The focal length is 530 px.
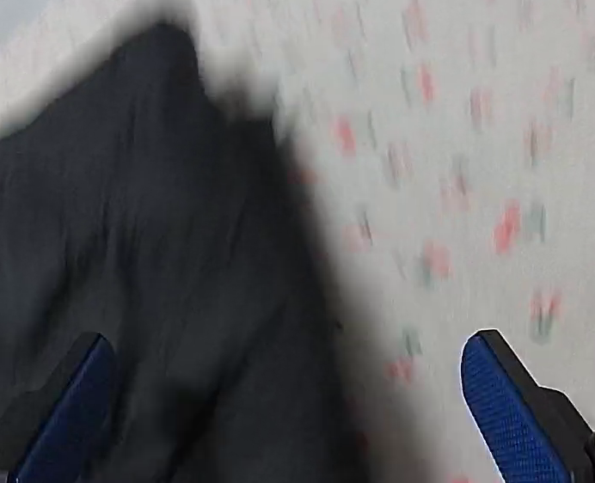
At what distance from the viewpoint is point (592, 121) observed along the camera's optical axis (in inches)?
7.40

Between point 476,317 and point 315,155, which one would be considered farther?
point 315,155

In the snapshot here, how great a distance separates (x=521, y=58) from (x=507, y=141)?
0.154 ft

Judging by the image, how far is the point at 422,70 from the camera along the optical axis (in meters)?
0.239

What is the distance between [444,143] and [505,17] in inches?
3.13

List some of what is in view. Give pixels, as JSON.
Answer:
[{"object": "jacket", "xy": [114, 280]}]

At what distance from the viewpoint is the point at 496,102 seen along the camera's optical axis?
21.3 centimetres

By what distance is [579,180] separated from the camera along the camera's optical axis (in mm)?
182

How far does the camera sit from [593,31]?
20.2 centimetres

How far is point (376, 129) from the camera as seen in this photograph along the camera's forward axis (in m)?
0.237

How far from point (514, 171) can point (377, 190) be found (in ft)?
0.192

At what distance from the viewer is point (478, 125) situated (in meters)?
0.213

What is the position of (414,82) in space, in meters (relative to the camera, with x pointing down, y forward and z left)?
(-0.075, 0.238, -0.056)

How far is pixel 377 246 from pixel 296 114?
0.092m

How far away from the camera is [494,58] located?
0.729ft

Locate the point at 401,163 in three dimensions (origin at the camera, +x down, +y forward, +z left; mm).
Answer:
(-33, 222, -45)
